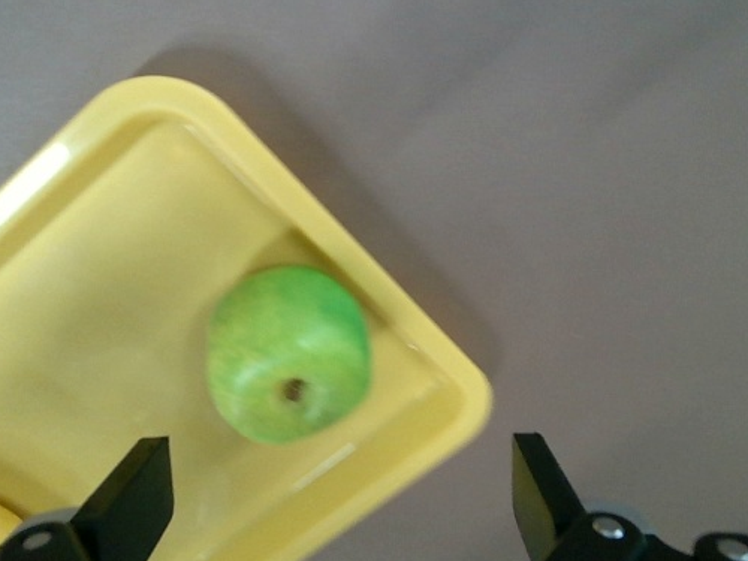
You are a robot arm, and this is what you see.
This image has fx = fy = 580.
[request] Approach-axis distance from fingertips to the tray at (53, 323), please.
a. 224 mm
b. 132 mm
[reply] b
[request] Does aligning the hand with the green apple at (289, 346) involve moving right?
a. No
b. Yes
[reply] a
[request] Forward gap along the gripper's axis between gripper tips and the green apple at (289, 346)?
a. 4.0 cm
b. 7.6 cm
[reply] b
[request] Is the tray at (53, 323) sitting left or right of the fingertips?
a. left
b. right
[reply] a
